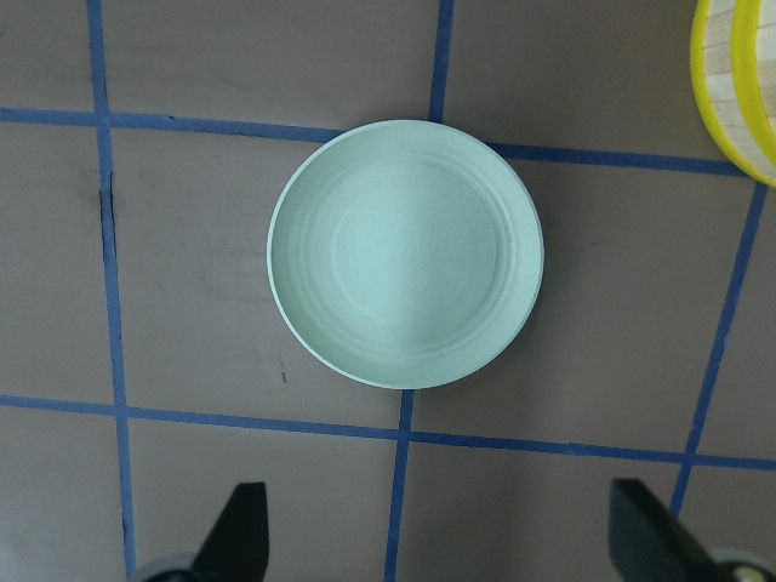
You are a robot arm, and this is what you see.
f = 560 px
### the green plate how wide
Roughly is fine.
20 cm

